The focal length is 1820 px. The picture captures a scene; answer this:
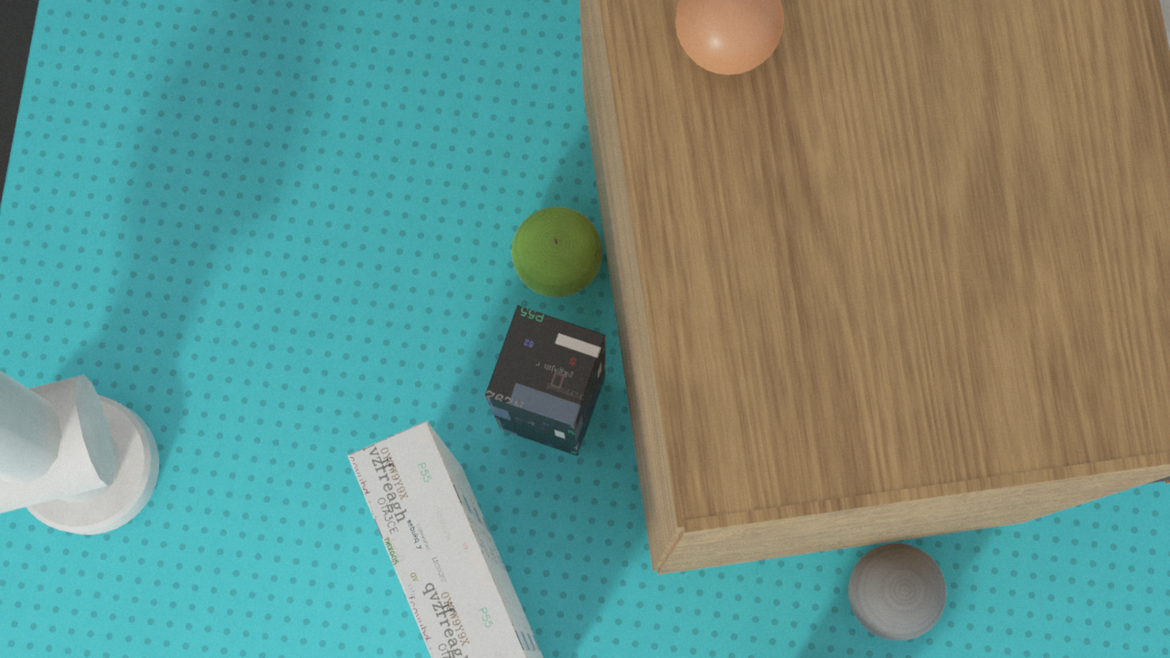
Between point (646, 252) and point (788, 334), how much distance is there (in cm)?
8.6

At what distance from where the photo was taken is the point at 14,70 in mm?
2439

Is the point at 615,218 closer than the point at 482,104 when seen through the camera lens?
Yes

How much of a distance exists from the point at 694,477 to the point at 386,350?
22.16 inches

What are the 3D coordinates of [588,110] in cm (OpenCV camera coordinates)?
(0.3, -17.2, 142.4)

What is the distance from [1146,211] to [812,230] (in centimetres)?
17.8

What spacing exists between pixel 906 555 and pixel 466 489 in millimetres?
333

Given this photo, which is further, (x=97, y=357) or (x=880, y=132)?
(x=97, y=357)

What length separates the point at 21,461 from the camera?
3.977 feet

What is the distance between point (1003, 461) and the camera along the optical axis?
0.94m

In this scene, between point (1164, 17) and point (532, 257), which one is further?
point (532, 257)

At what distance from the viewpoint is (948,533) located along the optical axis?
55.97 inches

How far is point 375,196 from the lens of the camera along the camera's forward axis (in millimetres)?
1480

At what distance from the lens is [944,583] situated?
1.37m

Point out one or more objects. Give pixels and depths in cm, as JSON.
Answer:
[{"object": "ball", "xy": [729, 32], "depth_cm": 92.9}]

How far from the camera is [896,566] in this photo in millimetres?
1354

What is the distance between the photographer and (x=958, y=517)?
1.19 metres

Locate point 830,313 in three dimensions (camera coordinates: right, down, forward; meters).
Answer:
(0.129, -0.008, 0.956)
